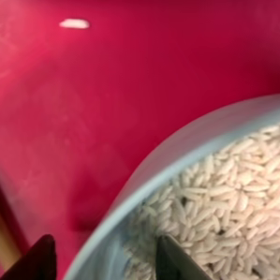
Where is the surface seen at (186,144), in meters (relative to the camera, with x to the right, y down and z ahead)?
(0.013, 0.001, 0.087)

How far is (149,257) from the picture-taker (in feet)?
0.317

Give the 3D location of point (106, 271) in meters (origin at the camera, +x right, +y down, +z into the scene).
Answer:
(-0.011, 0.041, 0.094)

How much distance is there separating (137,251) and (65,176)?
34 millimetres

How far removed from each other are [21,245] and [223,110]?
3.35 inches

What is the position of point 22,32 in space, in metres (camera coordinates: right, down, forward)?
(-0.034, -0.031, 0.085)

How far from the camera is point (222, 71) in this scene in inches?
3.51

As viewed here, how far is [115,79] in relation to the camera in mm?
89

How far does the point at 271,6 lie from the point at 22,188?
3.67 inches

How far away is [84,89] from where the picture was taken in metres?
0.090

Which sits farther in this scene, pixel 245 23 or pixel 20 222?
pixel 20 222

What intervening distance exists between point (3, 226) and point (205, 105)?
8.0 cm

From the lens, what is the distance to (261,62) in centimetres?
8.9

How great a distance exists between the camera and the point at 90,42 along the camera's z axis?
0.086 meters

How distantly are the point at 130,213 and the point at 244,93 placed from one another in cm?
4.9

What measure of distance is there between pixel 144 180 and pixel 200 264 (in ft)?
0.113

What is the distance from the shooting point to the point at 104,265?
3.65 inches

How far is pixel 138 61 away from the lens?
0.288 feet

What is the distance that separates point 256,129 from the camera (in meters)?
0.085
